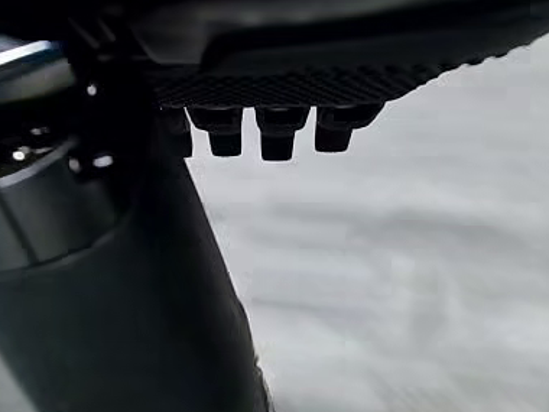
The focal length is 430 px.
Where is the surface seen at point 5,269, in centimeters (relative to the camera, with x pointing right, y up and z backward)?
(-3.4, -0.8, -5.3)

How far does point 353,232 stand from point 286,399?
0.242 m

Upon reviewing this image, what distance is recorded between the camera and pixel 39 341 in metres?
0.059

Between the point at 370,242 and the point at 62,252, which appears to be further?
the point at 370,242

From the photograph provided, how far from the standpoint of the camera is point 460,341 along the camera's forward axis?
0.562m

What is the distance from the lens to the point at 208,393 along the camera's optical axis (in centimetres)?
7.3

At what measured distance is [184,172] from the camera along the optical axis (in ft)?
0.222

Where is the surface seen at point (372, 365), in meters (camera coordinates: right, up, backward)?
(0.126, -0.206, -0.557)

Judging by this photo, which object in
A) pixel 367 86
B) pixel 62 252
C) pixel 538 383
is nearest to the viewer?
pixel 62 252

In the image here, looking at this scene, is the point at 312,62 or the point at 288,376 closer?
the point at 312,62

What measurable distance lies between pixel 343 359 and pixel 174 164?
0.547 meters

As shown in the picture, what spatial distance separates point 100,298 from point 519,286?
632 mm

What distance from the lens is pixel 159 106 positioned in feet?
0.232

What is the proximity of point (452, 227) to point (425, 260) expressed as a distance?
2.40 inches

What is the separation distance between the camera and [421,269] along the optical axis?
593 millimetres

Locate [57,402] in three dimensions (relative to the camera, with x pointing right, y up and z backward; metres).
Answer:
(-0.035, -0.031, -0.066)

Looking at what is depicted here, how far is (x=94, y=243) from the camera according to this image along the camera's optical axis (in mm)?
55

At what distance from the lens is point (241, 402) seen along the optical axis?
0.079 meters

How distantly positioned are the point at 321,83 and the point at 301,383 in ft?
1.771

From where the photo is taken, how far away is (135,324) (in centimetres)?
6.1

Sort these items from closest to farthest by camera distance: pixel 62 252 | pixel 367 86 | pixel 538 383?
pixel 62 252, pixel 367 86, pixel 538 383

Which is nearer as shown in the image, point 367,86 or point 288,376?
point 367,86

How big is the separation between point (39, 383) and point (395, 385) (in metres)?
0.558
